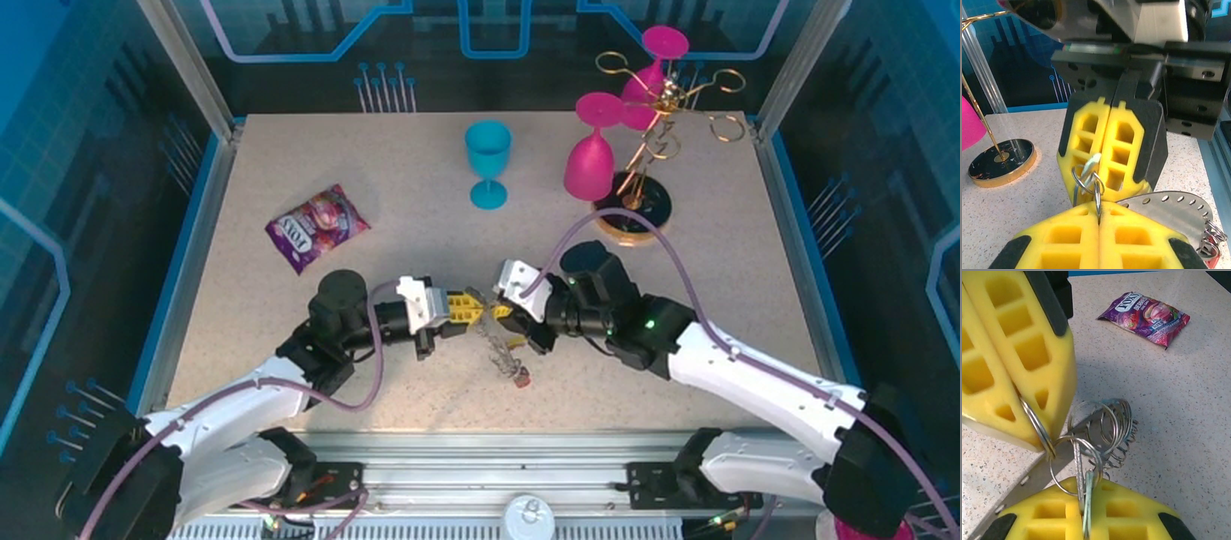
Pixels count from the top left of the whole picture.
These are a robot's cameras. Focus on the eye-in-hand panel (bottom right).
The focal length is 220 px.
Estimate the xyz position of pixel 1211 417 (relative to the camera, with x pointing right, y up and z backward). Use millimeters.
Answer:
(189, -20, -370)

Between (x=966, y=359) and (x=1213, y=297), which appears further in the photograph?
(x=1213, y=297)

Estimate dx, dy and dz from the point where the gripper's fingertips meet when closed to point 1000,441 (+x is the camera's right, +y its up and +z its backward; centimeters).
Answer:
(-12.7, -1.4, -19.8)

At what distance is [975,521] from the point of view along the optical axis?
9.27 inches

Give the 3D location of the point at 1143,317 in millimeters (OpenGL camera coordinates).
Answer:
(96, 179, -453)

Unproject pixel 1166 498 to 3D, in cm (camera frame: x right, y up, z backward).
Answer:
(9.0, -12.0, -28.5)

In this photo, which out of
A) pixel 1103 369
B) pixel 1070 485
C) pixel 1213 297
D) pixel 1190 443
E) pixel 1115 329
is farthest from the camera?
pixel 1213 297

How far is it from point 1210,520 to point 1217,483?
5.2cm

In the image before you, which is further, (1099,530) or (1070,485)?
(1070,485)

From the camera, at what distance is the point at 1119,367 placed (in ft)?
1.324

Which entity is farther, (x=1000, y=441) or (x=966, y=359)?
(x=1000, y=441)

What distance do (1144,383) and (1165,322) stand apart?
0.145m

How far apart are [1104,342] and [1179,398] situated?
0.179m

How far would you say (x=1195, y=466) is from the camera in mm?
316

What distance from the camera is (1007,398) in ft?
0.219

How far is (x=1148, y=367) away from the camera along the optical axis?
41.4 cm

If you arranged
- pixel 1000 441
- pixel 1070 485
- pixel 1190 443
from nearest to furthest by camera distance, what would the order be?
pixel 1070 485 → pixel 1000 441 → pixel 1190 443

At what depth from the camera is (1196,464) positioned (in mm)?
318

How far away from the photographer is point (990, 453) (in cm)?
28.0

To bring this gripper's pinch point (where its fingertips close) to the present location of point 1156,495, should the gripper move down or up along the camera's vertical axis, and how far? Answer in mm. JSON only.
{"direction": "down", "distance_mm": 80}

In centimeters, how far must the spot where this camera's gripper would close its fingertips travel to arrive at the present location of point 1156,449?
24.7

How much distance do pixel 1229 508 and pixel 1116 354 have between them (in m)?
0.297

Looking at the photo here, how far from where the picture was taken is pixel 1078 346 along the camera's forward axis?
1.375 ft

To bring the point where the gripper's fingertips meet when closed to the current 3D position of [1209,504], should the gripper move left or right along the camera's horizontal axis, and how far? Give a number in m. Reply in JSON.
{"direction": "right", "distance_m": 0.150}

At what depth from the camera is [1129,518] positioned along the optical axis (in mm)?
61

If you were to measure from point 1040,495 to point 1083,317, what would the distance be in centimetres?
45.4

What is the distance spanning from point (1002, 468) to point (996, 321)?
0.808ft
